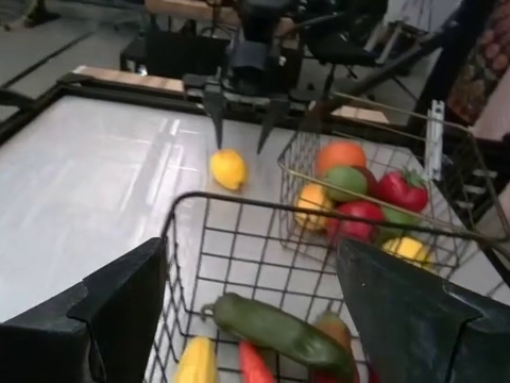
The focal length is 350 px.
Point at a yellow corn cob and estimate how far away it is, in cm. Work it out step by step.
Pixel: (203, 363)
Opposite edges: (180, 360), (215, 360)
Span in the image = 215 - 180 = 35 px
Physical span: about 2.7 cm
Distance = focal length * physical span / span in the image = 350 * 2.7 / 35 = 27.0 cm
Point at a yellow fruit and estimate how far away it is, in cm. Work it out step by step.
Pixel: (227, 164)
Opposite edges: (214, 153), (244, 183)
Span in the image = sqrt((244 - 214)^2 + (183 - 153)^2) = 42 px
Physical span: about 6.3 cm
Distance = focal length * physical span / span in the image = 350 * 6.3 / 42 = 52.5 cm
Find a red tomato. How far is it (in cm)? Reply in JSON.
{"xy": [402, 190], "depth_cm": 46.2}
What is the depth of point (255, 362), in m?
0.283
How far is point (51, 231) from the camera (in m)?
0.404
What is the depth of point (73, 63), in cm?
308.1
